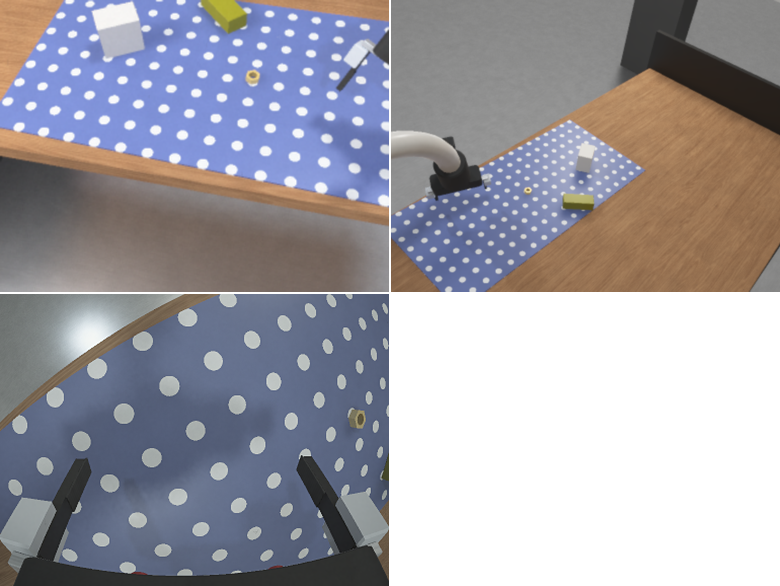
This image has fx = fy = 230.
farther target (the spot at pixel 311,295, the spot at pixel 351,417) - The spot at pixel 351,417
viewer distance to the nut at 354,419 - 6.8 inches
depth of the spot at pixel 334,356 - 6.5 inches
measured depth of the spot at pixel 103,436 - 5.4 inches
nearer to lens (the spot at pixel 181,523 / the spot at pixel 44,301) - The spot at pixel 181,523
